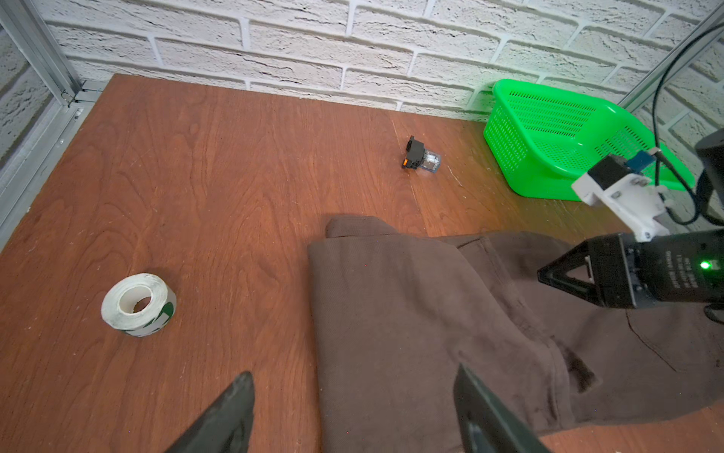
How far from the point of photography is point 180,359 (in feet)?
0.844

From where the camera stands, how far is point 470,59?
1.718 ft

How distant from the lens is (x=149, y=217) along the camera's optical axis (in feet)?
1.073

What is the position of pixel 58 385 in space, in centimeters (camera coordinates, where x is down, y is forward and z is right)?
(12.7, 22.9, -26.9)

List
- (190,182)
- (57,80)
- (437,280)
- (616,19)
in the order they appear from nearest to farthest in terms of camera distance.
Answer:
1. (437,280)
2. (190,182)
3. (57,80)
4. (616,19)

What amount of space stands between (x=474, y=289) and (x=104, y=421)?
0.402 meters

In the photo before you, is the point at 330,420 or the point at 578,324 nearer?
the point at 330,420

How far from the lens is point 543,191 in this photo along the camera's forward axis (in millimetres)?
492

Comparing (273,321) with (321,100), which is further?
(321,100)

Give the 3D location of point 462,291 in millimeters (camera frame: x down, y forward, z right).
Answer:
(69, 329, 138)

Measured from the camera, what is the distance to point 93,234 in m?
0.302

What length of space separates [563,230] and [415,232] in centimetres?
31.7

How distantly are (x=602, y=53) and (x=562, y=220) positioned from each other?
37.8 cm

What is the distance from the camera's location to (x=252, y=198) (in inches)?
14.72

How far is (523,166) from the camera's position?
46.8cm

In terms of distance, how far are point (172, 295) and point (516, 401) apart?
0.404 m

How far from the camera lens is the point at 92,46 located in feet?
1.351
